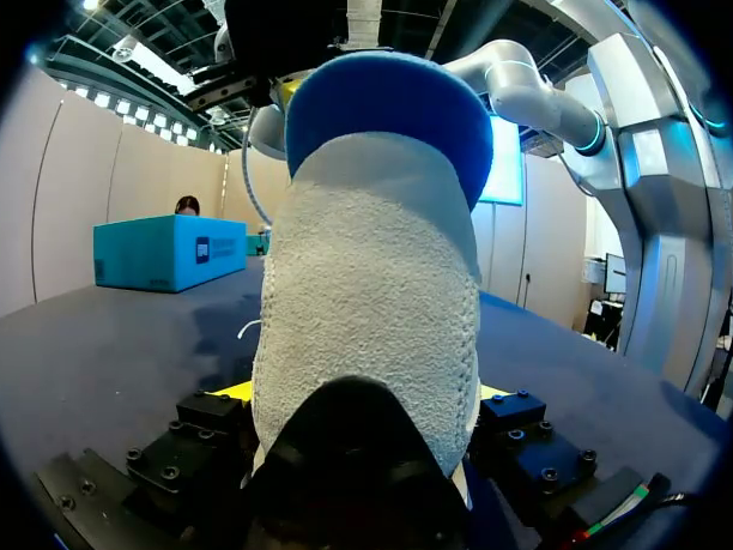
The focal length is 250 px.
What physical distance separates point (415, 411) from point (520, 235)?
2538 mm

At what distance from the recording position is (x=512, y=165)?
1389mm

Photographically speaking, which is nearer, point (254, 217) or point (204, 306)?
point (204, 306)

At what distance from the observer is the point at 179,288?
366mm

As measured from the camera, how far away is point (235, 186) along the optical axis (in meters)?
2.469

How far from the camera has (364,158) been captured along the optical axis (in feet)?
0.252

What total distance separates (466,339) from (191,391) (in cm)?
17.1

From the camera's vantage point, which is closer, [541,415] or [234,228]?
[541,415]

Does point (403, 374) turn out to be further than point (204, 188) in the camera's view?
No

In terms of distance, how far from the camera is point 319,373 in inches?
2.51

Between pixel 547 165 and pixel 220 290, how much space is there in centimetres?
288.8

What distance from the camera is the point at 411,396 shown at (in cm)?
6.2

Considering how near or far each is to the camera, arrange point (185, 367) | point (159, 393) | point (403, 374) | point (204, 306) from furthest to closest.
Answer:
point (204, 306), point (185, 367), point (159, 393), point (403, 374)

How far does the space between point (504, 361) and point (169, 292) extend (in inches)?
20.31

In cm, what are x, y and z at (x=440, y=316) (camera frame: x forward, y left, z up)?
(6.9, -2.1, -1.2)

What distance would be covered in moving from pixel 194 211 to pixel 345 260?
2002 millimetres

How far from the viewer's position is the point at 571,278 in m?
2.058

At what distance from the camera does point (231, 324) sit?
0.864 feet

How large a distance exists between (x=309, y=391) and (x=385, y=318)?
29mm

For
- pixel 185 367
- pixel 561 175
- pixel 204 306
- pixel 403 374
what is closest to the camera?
pixel 403 374

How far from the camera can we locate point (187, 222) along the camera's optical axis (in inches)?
15.03

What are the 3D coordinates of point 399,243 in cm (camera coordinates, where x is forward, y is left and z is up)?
(7.2, -0.9, 0.9)

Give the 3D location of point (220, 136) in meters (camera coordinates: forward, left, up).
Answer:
(4.558, 3.372, 3.289)
